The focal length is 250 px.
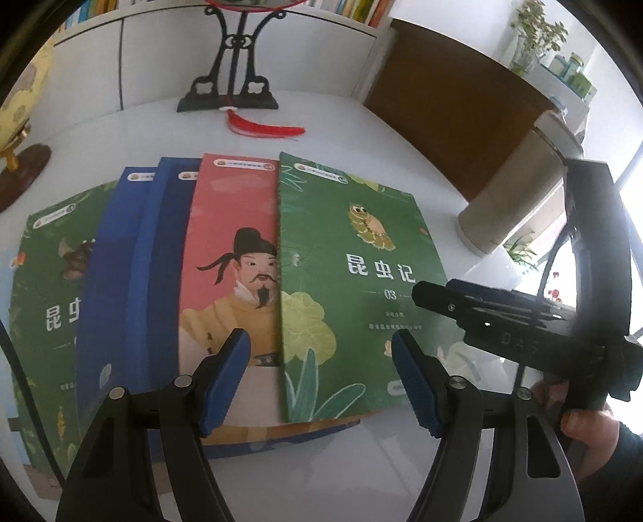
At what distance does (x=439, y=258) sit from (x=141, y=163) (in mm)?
329

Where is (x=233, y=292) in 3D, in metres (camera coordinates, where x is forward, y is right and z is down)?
(0.134, -0.049, 0.014)

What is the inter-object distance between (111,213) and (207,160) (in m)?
0.10

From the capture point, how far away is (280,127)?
282mm

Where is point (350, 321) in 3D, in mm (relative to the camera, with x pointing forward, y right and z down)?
(148, 19, 33)

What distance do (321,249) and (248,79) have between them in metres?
0.30

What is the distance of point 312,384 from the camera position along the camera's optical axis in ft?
0.38

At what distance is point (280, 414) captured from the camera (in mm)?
106

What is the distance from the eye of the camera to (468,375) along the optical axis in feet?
0.52

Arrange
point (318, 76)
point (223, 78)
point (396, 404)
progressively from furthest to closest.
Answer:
point (318, 76) > point (223, 78) > point (396, 404)

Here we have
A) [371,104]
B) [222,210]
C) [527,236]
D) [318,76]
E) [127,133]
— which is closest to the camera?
[222,210]

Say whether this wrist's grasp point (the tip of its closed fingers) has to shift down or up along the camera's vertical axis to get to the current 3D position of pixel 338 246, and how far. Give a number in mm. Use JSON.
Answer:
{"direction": "up", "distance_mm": 50}

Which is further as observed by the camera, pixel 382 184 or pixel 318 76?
pixel 318 76

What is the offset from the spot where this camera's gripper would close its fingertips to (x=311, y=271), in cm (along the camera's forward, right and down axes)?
(2.5, -0.5, -3.2)

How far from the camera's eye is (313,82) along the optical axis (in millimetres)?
398

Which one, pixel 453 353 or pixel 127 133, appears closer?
pixel 453 353

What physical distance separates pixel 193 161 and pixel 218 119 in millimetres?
134

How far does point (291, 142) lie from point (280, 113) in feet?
0.30

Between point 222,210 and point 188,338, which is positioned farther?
point 222,210

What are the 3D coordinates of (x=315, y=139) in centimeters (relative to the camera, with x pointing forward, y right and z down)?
(29.5, -0.5, -16.8)

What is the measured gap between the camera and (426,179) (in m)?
0.33

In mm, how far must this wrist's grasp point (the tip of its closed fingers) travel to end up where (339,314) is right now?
22

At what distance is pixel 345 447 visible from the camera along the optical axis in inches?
4.68

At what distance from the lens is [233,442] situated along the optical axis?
9.1cm

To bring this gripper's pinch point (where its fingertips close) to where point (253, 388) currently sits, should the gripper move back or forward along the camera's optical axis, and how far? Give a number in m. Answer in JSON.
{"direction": "back", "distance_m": 0.021}

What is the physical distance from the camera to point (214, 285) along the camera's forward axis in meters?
0.13

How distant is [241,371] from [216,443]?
0.04m
